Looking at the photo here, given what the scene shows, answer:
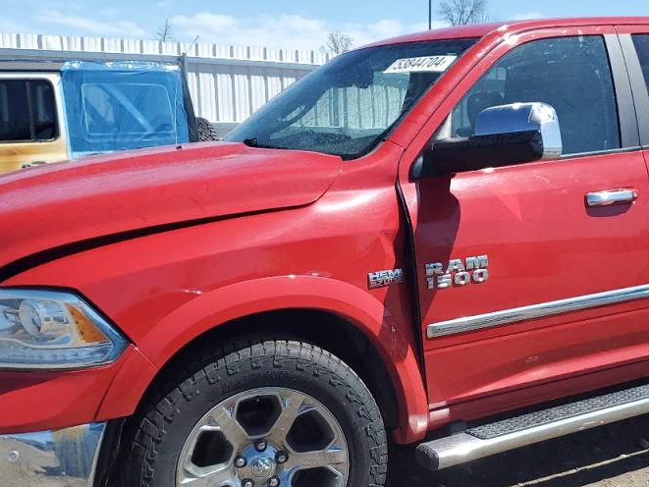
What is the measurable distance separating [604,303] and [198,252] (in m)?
1.76

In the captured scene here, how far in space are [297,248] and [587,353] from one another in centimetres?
144

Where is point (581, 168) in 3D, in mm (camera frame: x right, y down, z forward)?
(1062, -313, 3897)

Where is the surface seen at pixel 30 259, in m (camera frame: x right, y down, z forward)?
(-0.91, 0.05, 3.13)

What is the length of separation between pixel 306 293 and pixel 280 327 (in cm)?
28

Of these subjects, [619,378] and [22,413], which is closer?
[22,413]

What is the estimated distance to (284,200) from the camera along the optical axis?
3392 millimetres

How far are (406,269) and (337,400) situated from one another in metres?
0.55

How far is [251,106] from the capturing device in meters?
16.2

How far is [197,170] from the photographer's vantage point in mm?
3576

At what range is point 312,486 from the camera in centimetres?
359

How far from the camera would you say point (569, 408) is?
3.87m

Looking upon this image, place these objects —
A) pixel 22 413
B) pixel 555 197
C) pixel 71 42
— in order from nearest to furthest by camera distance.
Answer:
pixel 22 413
pixel 555 197
pixel 71 42

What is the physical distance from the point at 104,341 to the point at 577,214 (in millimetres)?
1904

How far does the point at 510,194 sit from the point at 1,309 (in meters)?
1.86

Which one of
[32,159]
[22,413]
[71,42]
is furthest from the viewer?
[71,42]

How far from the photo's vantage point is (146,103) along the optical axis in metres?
9.90

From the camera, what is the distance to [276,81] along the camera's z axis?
54.3 feet

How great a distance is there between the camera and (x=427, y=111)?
3.72 m

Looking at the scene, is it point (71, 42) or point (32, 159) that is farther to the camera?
point (71, 42)

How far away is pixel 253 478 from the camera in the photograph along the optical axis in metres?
3.37

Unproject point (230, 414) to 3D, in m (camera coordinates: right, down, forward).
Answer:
(-0.32, 0.58, 3.30)

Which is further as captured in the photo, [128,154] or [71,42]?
[71,42]
